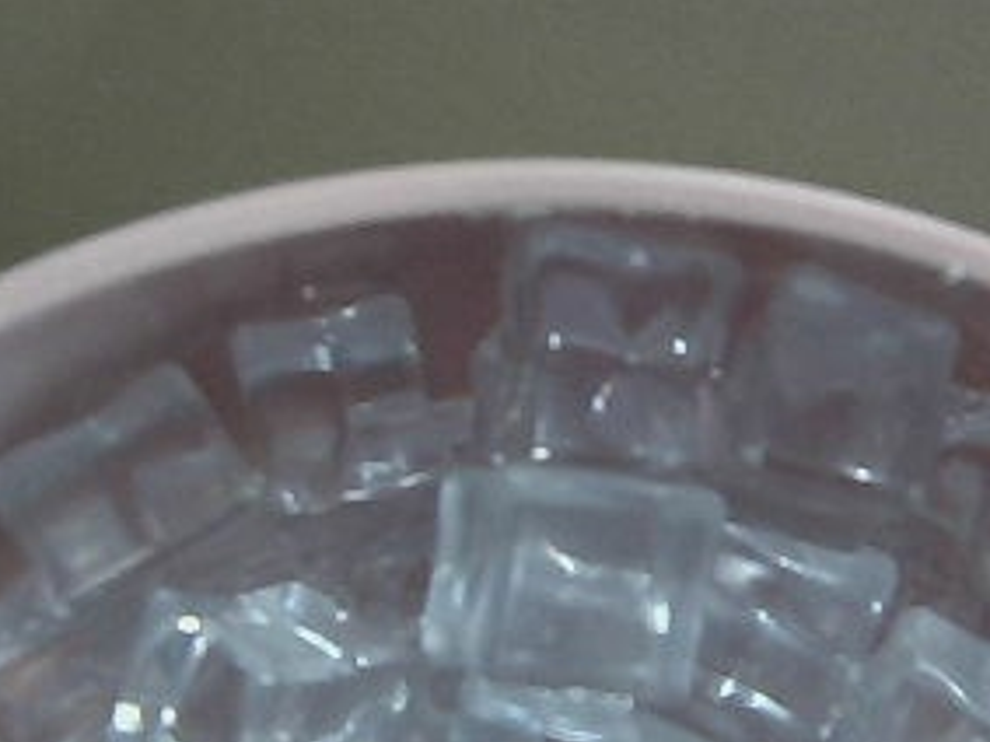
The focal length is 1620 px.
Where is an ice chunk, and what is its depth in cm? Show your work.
Position in the image: (568, 568)
Edge pixels: (436, 561), (696, 597)
Size in the image = √((696 - 436)² + (597 - 561)²) = 262 px
Actual size ≈ 2.7 cm
Depth = focal length · actual size / size in the image = 1620 · 2.7 / 262 = 16.7 cm
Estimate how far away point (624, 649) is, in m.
0.166
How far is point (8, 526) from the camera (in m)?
0.173
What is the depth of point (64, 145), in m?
0.216
